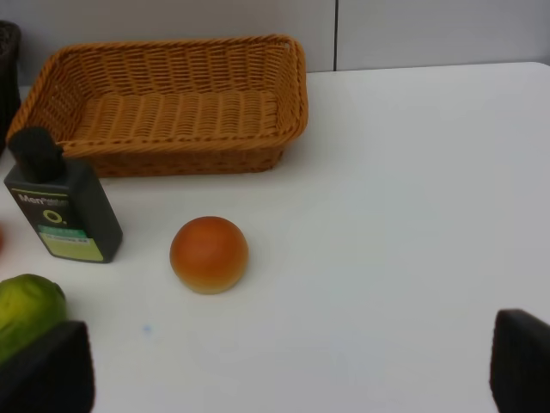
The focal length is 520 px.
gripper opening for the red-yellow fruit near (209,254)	6.5 centimeters.
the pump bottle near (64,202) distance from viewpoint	40.8 centimeters.
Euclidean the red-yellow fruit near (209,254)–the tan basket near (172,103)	28.0 centimeters.
